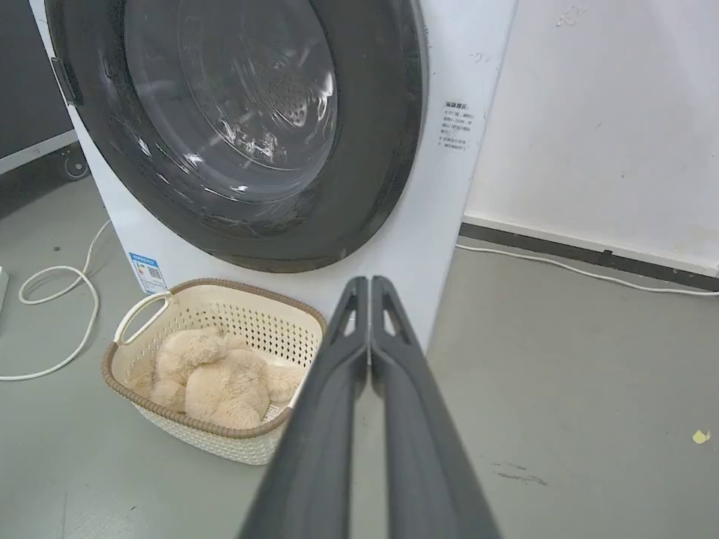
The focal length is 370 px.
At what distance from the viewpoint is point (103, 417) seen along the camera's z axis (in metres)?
0.609

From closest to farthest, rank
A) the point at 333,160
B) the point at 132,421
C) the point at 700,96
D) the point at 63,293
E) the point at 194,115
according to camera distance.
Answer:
the point at 333,160 < the point at 194,115 < the point at 132,421 < the point at 700,96 < the point at 63,293

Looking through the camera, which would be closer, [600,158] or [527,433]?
[527,433]

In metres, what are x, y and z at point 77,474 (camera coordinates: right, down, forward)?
(-0.422, 0.308, 0.538)

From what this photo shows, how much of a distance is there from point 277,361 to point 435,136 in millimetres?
500

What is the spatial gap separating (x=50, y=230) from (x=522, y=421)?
1.281 m

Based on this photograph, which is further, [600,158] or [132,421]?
[600,158]

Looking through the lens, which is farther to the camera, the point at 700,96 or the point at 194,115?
the point at 700,96

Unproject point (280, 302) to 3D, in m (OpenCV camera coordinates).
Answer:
(-0.135, 0.056, 0.630)

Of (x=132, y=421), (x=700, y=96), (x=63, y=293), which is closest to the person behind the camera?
(x=132, y=421)

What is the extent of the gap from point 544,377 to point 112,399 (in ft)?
2.599

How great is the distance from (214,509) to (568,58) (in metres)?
1.028

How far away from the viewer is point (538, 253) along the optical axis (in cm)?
102.1

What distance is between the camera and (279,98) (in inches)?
18.74

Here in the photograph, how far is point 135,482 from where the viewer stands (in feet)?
1.761

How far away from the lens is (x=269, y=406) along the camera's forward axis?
1.961ft

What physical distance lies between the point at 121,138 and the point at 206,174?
120 millimetres

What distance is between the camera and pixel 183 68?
50.3cm

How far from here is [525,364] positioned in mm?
738

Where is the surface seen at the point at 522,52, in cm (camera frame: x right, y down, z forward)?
(34.3, -45.9, 76.3)

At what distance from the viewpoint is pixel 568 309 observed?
0.859 meters

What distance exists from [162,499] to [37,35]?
1.240 metres

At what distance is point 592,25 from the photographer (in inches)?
27.39
